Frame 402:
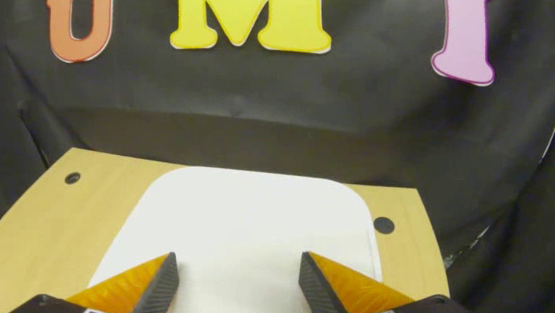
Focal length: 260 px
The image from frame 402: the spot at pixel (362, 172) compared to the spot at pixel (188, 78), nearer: spot at pixel (188, 78)
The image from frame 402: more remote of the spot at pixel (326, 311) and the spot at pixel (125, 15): spot at pixel (125, 15)
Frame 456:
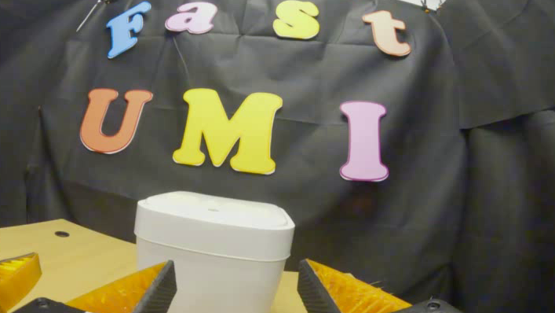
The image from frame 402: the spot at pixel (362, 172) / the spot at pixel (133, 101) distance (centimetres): 64.5
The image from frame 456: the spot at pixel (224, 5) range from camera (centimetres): 92.9
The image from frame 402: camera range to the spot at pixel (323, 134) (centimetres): 57.1
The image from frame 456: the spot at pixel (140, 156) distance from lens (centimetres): 80.7
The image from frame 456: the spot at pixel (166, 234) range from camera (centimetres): 24.8
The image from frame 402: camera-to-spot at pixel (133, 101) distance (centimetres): 57.8
